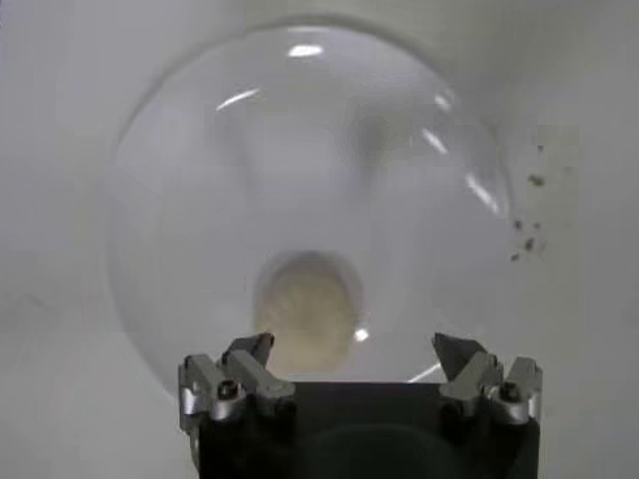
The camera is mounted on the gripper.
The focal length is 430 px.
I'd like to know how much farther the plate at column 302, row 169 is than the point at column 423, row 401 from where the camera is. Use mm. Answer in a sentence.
The depth of the plate at column 302, row 169 exceeds that of the point at column 423, row 401 by 188 mm.
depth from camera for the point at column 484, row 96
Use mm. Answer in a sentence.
The depth of the point at column 484, row 96 is 353 mm.
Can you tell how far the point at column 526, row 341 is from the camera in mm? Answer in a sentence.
By my estimate, the point at column 526, row 341 is 361 mm from the camera.
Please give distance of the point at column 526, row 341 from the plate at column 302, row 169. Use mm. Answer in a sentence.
Measured in 3D, the distance from the point at column 526, row 341 to the plate at column 302, row 169 is 241 mm.
